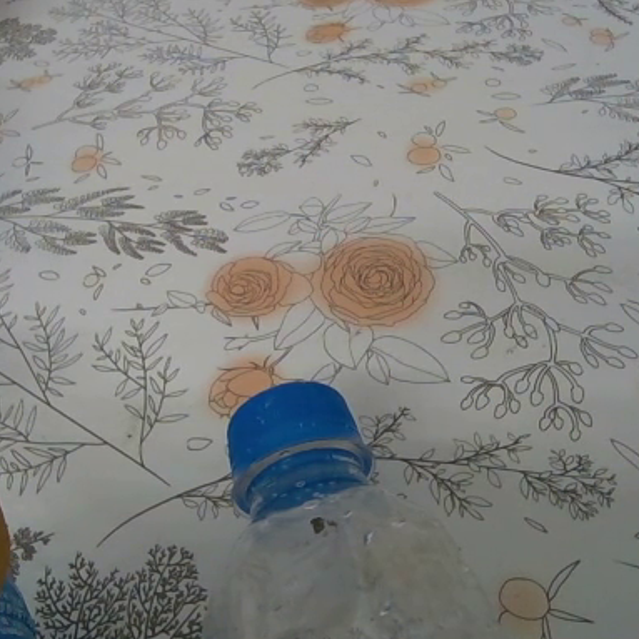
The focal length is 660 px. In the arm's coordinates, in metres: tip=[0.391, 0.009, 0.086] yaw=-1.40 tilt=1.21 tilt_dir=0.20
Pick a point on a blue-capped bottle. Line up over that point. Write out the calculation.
Blue-capped bottle: at (347, 584)
Spot straight below the gripper: (349, 578)
Gap right in the picture: about -0.001 m
Gap up in the picture: about -0.001 m
Picture right, in the arm's axes = (cos(yaw), sin(yaw)) = (cos(-1.40), sin(-1.40)) = (0.170, -0.985)
Picture up, in the arm's axes = (-sin(yaw), cos(yaw)) = (0.985, 0.170)
Move = gap right * picture right + gap up * picture up = -0.001 * (0.170, -0.985) + (-0.001) * (0.985, 0.170) = (-0.001, 0.001) m
Target = tip + move = (0.391, 0.009) + (-0.001, 0.001) = (0.390, 0.010) m
Length of the move = sqrt((-0.001)^2 + 0.001^2) = 0.001 m
Lined up already (within 0.02 m)? 0.001 < 0.02, so yes
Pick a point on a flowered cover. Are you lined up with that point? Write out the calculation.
Flowered cover: at (514, 186)
Spot straight below the gripper: (349, 578)
Gap right in the picture: about 0.060 m
Gap up in the picture: about 0.149 m
Picture right, in the arm's axes = (cos(yaw), sin(yaw)) = (cos(-1.40), sin(-1.40)) = (0.170, -0.985)
Picture up, in the arm's axes = (-sin(yaw), cos(yaw)) = (0.985, 0.170)
Move = gap right * picture right + gap up * picture up = 0.060 * (0.170, -0.985) + 0.149 * (0.985, 0.170) = (0.157, -0.034) m
Target = tip + move = (0.391, 0.009) + (0.157, -0.034) = (0.548, -0.025) m
Length of the move = sqrt(0.157^2 + (-0.034)^2) = 0.161 m
Lined up (within 0.02 m)? 0.161 >= 0.02, so no
